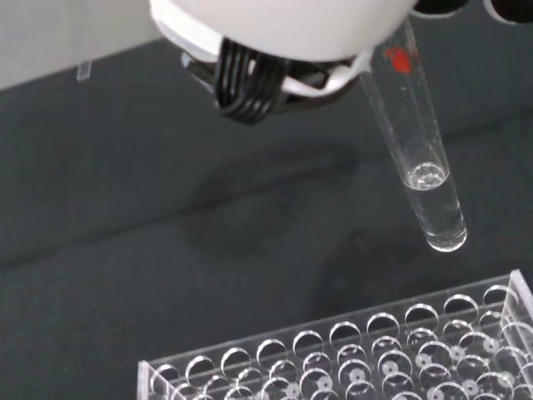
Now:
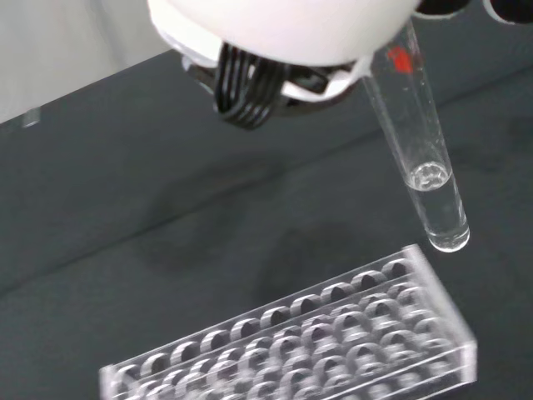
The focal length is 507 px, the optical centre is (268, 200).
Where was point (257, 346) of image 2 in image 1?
[311, 361]
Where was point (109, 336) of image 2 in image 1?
[145, 320]
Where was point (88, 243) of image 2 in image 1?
[132, 215]
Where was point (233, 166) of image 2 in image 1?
[297, 151]
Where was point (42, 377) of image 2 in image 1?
[69, 355]
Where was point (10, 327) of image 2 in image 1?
[40, 294]
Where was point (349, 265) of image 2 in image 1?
[424, 283]
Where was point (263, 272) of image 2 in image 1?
[322, 275]
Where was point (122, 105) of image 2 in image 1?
[181, 69]
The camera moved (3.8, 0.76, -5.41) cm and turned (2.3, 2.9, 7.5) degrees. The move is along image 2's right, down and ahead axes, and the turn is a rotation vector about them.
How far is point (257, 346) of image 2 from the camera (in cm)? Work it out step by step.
Same point in image 1: (311, 361)
Lens distortion: small
Corrected for the turn = (311, 361) rotated by (-2.3, -2.9, -7.5) degrees = (308, 378)
Disparity in x = 308 - 257 = 51 px
Pixels from centre = 308 - 268 = 40 px
Depth = (focal length * move right - pixels from centre * move ahead) / disparity = (507 * 3.8 - 40 * (-5.41)) / 51 = (1926.6 - (-216.4)) / 51 = 2143 / 51 = 42.0 cm
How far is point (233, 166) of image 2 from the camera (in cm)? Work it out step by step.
Same point in image 1: (297, 151)
Lens distortion: small
Corrected for the turn = (297, 151) rotated by (-2.3, -2.9, -7.5) degrees = (266, 170)
Disparity in x = 266 - 233 = 33 px
Pixels from centre = 266 - 268 = -2 px
Depth = (focal length * move right - pixels from centre * move ahead) / disparity = (507 * 3.8 - (-2) * (-5.41)) / 33 = (1926.6 - 10.82) / 33 = 1915.78 / 33 = 58.1 cm
